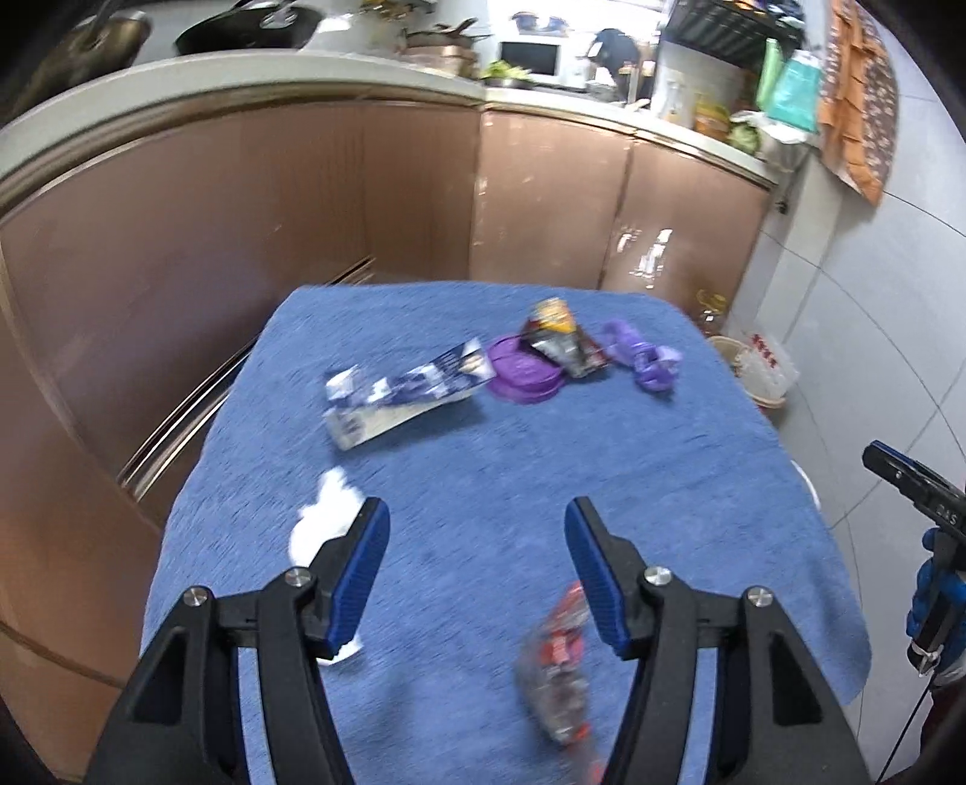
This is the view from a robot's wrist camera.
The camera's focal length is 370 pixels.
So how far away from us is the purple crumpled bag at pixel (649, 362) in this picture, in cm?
35.9

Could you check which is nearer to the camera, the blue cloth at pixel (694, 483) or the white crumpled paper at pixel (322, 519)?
white crumpled paper

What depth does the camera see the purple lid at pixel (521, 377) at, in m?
0.332

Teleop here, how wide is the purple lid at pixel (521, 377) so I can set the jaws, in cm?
7.6

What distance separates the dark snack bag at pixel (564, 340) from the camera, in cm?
34.1

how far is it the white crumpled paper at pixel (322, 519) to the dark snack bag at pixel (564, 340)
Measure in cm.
25.8

